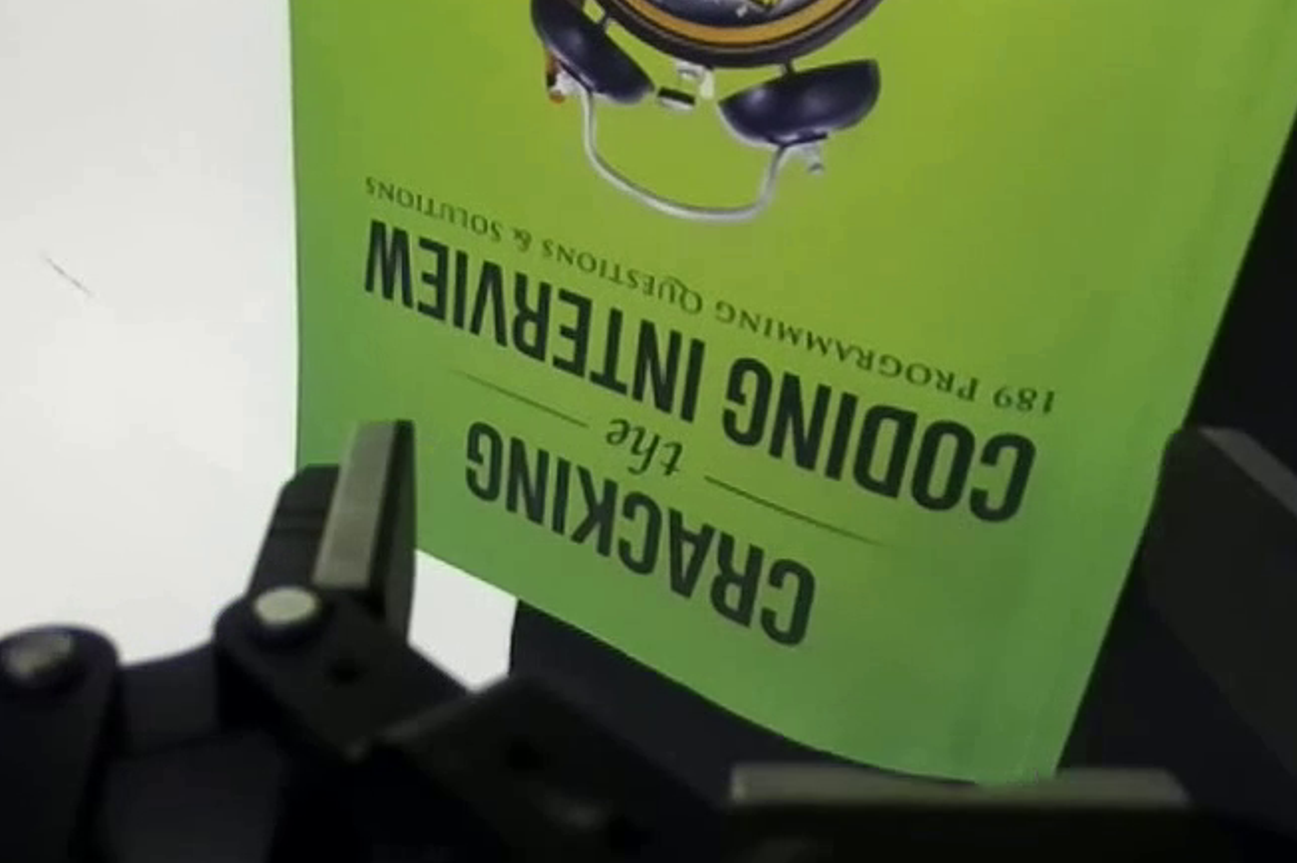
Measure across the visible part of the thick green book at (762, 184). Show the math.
Actual size: about 17.7 cm
Opposite edges: (297, 184), (1266, 184)
Size in pixels = 1266 - 297 = 969 px
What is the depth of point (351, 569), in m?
0.122
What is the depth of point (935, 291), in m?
0.218
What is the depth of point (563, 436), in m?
0.271
